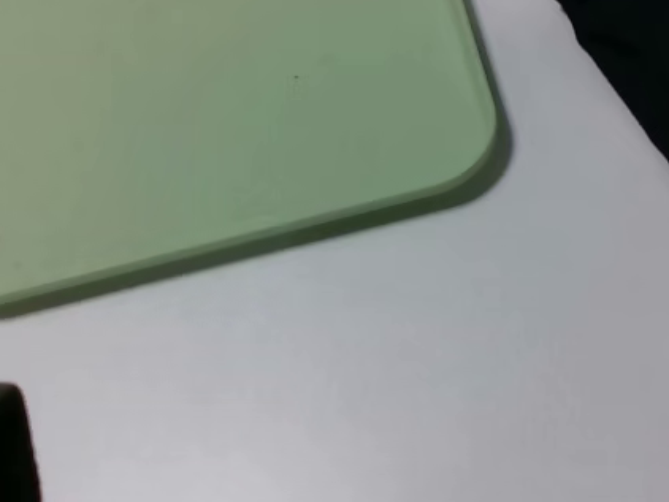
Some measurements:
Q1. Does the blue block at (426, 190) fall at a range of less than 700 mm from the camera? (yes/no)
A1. I don't see a blue block.

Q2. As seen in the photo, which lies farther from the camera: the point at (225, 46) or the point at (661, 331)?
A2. Probably the point at (225, 46).

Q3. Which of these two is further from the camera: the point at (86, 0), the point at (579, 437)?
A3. The point at (86, 0), it's more distant.

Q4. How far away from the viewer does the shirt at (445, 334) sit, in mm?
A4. I don't see the shirt anywhere in the frame.

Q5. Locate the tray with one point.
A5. (195, 45)

